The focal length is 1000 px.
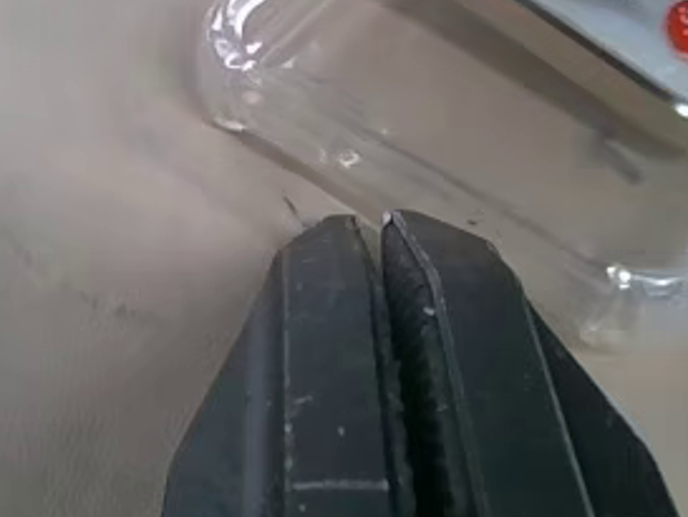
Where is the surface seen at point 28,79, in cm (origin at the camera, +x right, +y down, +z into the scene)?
(-3.5, -2.0, 10.7)

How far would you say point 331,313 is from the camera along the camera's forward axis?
7.9 centimetres

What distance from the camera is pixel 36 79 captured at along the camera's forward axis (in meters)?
0.11

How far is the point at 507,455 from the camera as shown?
0.205ft

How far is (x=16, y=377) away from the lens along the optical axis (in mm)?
92

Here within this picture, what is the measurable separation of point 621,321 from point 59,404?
59 millimetres

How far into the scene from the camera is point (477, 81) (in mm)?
119

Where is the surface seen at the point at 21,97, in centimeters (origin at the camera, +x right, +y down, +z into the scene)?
(-3.5, -1.8, 10.5)

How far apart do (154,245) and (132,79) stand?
0.068 feet

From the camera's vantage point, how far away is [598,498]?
6.2 cm

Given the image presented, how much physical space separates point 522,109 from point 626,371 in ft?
0.11

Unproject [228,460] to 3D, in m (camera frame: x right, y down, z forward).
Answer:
(-0.008, 0.013, 0.066)

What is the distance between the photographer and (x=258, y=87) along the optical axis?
0.11 metres

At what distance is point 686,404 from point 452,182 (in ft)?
0.11

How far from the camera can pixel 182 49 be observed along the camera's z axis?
4.41 inches

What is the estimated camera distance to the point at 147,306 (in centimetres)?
9.8

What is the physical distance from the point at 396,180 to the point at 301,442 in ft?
0.18
